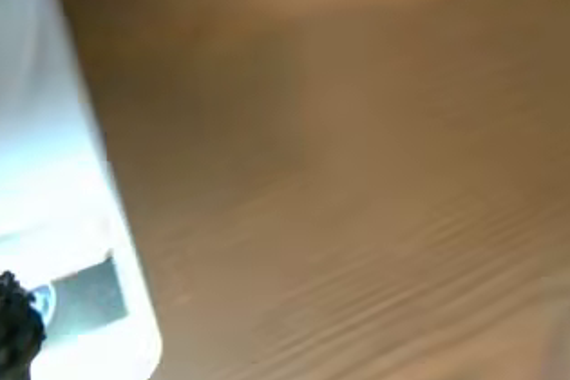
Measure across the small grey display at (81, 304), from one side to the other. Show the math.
Physical size ≈ 1.9 cm
Edge pixels: (70, 273), (91, 329)
Size in the image = √((91 - 70)² + (329 - 273)²) = 60 px
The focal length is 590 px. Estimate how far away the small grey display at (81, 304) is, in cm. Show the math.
Depth = focal length · physical size / size in the image = 590 · 1.9 / 60 = 18.7 cm
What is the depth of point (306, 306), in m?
0.235
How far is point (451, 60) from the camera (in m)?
0.295
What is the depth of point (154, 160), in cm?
22.1
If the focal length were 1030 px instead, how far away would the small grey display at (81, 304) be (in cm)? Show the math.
Depth = focal length · physical size / size in the image = 1030 · 1.9 / 60 = 32.6 cm
